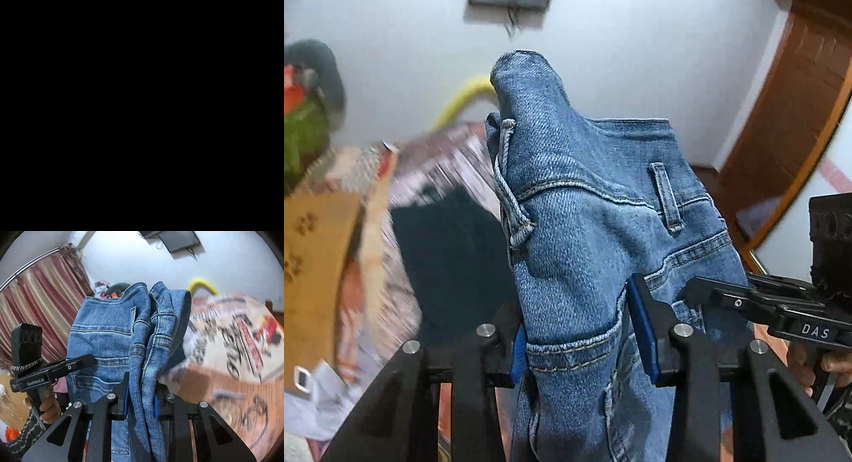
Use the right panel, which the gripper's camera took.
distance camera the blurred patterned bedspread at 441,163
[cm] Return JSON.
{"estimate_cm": 57.3}

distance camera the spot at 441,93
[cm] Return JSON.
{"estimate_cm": 111.9}

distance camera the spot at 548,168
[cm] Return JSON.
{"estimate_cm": 8.7}

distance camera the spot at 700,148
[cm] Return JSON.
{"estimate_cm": 200.9}

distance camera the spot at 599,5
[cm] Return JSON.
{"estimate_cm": 98.1}

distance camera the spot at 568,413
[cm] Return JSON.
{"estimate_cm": 8.2}

